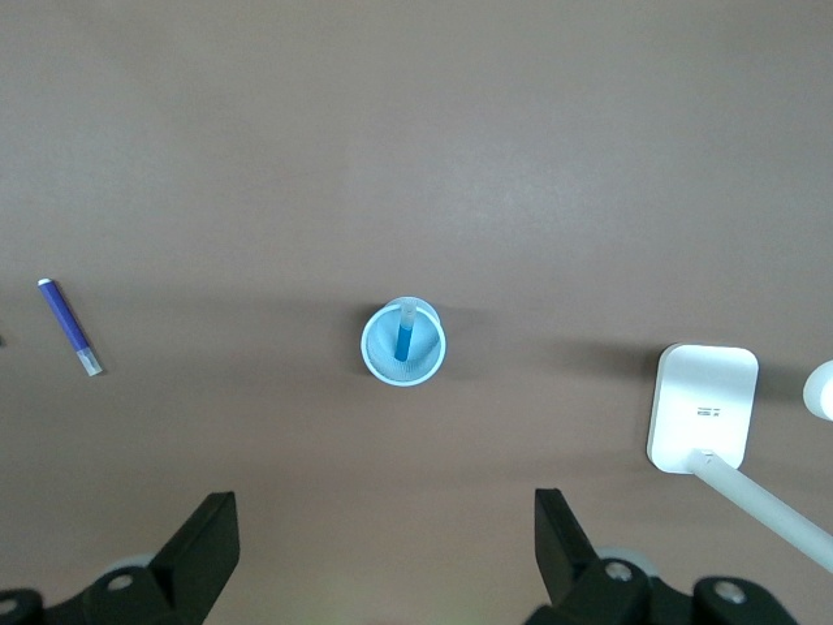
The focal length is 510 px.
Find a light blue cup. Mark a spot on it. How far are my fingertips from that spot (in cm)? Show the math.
Where the fingertips would meet: at (386, 498), depth ≈ 16.4 cm
Light blue cup: at (380, 335), depth ≈ 60.2 cm
Ahead = object depth − fingertip depth = 60.2 − 16.4 = 43.8 cm
Right of the fingertips ≈ -3.5 cm
Down from the fingertips ≈ -3.5 cm
Total distance = √(ahead² + right² + down²) = √(43.8² + (-3.5)² + (-3.5)²) = 44.1 cm
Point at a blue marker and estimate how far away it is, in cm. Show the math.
Pixel: (47, 287)
Edges: (44, 279), (96, 374)
Span in pixels = √((96 − 44)² + (374 − 279)²) = 108 px
Physical span ≈ 13.1 cm
Distance from the camera = focal length × physical span / span in pixels = 510 × 13.1 / 108 = 61.9 cm
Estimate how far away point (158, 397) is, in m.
0.646
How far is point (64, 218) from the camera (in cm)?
61.1
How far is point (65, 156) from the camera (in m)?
0.600
